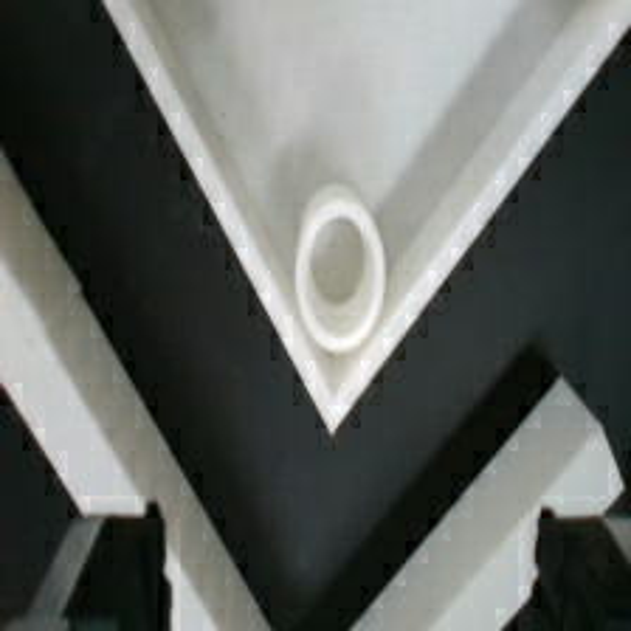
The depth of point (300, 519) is 20.9 centimeters.
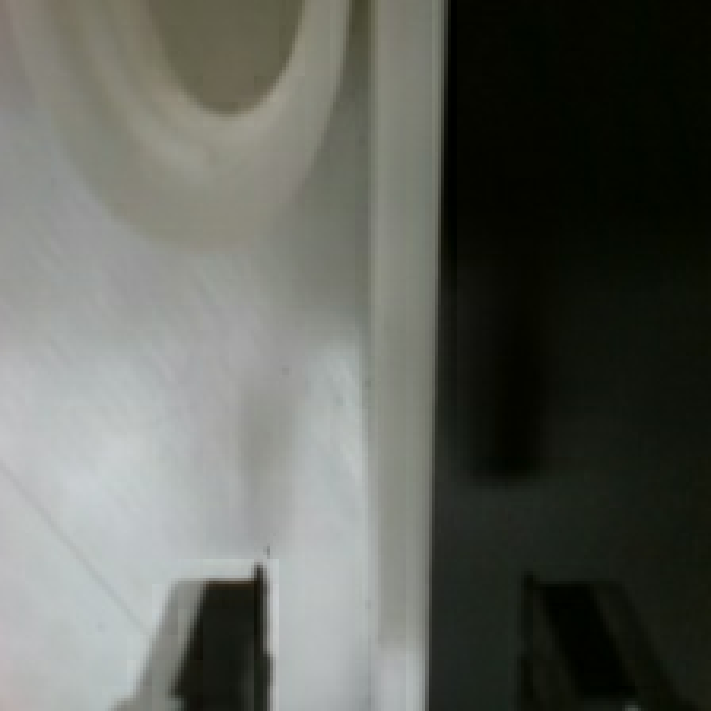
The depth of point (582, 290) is 9.5 centimeters.
